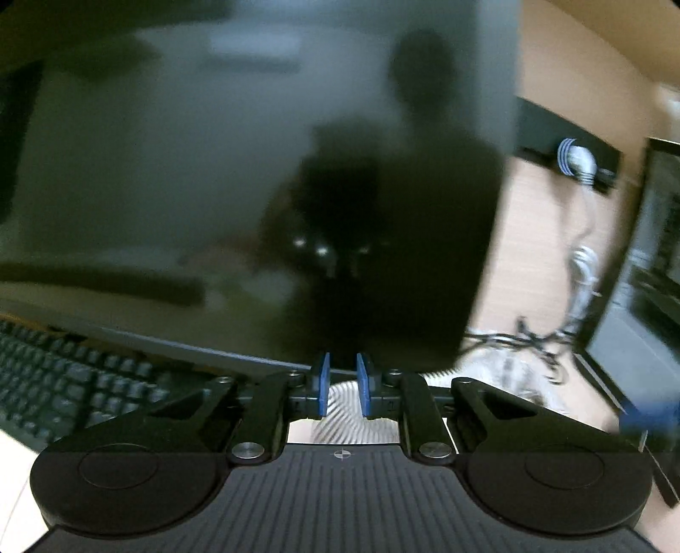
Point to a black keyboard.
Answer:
[63, 379]

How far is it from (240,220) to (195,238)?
0.037 metres

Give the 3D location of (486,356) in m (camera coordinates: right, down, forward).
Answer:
(0.201, 0.108, 0.394)

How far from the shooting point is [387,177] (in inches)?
7.64

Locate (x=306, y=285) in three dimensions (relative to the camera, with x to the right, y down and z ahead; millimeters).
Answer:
(-23, 6, 219)

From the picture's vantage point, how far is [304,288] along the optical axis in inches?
8.64

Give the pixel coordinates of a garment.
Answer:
[344, 403]

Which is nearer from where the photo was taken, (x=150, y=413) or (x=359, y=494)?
(x=359, y=494)

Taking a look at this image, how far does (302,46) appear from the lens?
164 mm

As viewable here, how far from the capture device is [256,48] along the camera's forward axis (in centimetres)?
16.3

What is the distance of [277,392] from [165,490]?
0.047 m

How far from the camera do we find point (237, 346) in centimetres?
23.8

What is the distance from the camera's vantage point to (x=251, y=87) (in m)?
0.173

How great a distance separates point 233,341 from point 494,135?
9.60 inches

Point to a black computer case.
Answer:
[638, 297]

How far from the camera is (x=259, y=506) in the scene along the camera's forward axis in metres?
0.044

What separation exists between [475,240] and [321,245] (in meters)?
0.106

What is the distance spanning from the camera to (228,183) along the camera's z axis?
0.195 meters

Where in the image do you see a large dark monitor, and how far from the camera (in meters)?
(238, 178), 0.194 meters

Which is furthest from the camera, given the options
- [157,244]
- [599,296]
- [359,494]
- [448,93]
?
[599,296]

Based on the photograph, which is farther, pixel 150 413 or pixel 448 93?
pixel 448 93
